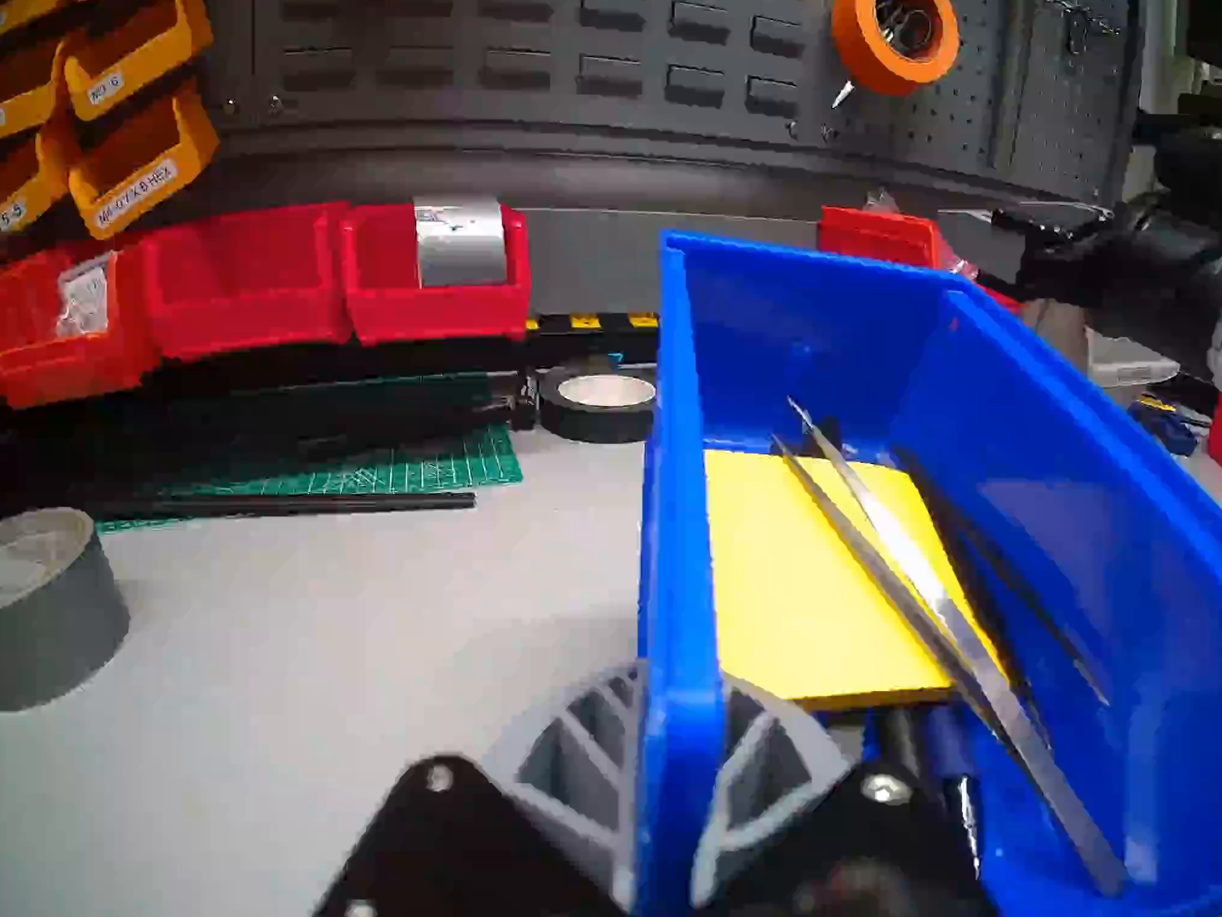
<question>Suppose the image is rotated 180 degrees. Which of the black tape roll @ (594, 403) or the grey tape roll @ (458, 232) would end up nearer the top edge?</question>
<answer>the black tape roll</answer>
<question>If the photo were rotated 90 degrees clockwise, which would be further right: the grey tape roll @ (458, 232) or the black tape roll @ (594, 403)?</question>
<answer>the grey tape roll</answer>
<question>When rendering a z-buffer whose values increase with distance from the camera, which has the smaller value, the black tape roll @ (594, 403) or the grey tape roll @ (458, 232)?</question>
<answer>the grey tape roll</answer>
